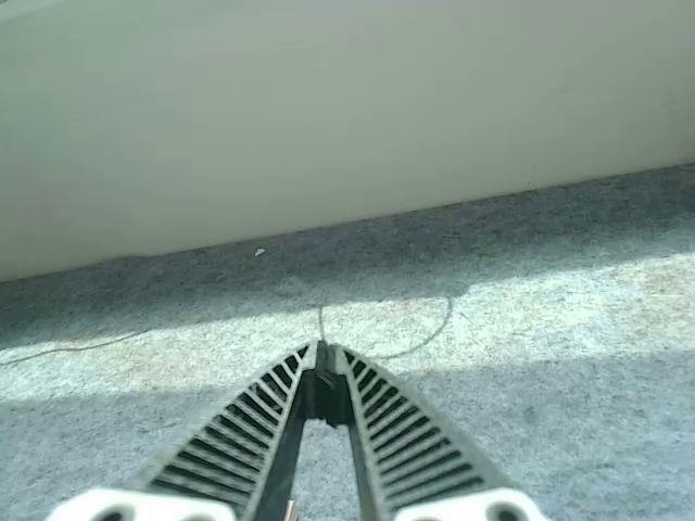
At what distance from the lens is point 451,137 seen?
420mm

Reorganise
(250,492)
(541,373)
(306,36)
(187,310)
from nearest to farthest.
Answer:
1. (250,492)
2. (541,373)
3. (306,36)
4. (187,310)

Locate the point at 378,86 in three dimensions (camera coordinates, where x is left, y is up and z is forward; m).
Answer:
(-0.015, 0.142, 0.396)

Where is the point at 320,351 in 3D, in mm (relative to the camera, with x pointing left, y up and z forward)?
(10, -23, 123)

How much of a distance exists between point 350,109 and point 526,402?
270 millimetres

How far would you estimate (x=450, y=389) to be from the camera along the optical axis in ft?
0.905

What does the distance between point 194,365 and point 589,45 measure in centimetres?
37.3

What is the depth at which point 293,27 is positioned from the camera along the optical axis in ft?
1.219

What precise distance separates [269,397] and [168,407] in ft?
0.813

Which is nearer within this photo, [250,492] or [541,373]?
[250,492]

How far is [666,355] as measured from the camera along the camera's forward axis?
26.0cm

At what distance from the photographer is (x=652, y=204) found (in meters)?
0.384

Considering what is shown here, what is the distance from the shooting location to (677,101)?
1.277ft

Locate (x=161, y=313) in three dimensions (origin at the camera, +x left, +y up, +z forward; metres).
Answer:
(0.170, -0.044, 0.421)

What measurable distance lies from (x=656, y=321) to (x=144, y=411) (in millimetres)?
319

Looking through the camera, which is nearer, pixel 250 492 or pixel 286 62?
pixel 250 492

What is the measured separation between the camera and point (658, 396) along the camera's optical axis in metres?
0.241

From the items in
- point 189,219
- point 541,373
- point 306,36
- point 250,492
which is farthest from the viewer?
point 189,219

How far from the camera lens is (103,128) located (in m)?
0.436

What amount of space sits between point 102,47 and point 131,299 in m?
0.215

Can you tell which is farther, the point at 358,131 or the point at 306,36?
the point at 358,131

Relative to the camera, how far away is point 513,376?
0.273 metres

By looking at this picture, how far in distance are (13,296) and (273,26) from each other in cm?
39.9
